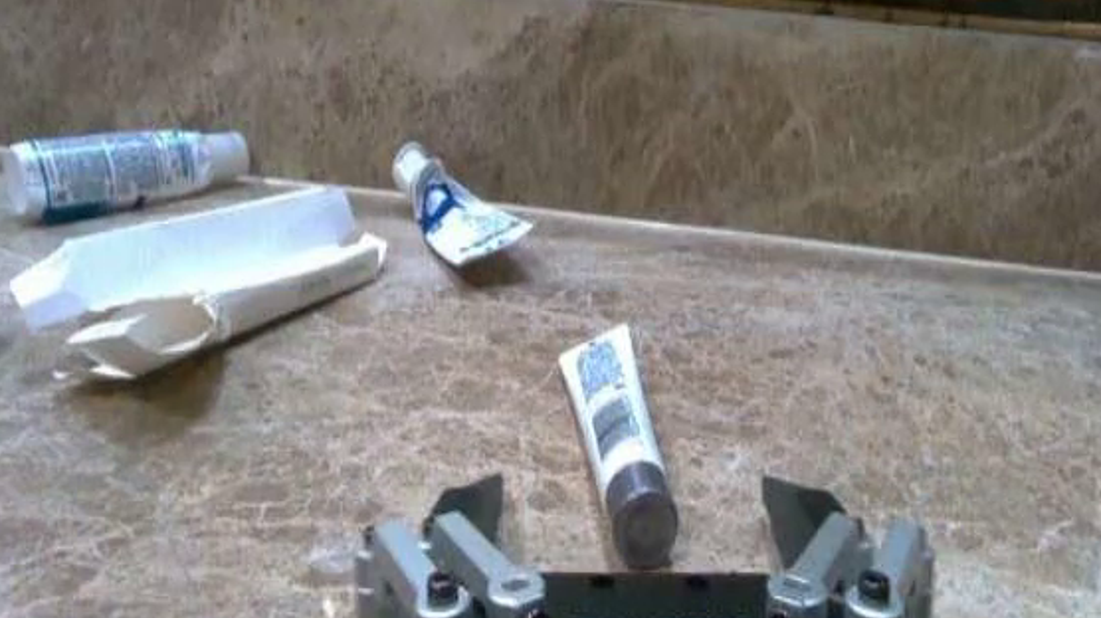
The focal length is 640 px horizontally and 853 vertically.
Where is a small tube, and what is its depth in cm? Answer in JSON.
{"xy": [618, 442], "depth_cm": 22.2}
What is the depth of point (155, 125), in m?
0.515
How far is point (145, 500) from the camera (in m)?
0.210
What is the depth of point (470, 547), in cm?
14.2
